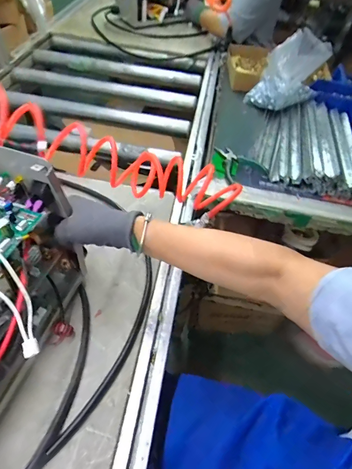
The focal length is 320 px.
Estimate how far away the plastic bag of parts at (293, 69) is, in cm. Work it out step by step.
Edge pixels: (308, 28), (262, 109)
True size ≈ 25.7 cm
Size in the image = sqrt((308 - 262)^2 + (109 - 28)^2) = 93 px
Distance = focal length * true size / size in the image = 320 * 25.7 / 93 = 88.4 cm
